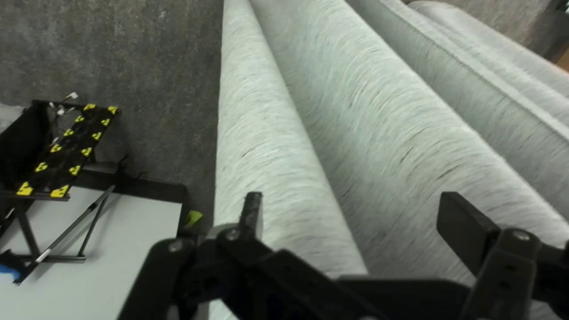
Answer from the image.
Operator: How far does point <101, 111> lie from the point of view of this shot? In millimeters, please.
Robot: 1469 millimeters.
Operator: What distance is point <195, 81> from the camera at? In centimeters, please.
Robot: 145.8 centimeters.
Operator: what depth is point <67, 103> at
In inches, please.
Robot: 56.5 inches.
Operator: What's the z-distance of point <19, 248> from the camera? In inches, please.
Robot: 51.1 inches.
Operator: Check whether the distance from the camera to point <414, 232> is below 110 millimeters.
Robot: No.
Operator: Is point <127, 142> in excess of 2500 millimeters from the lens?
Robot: No.
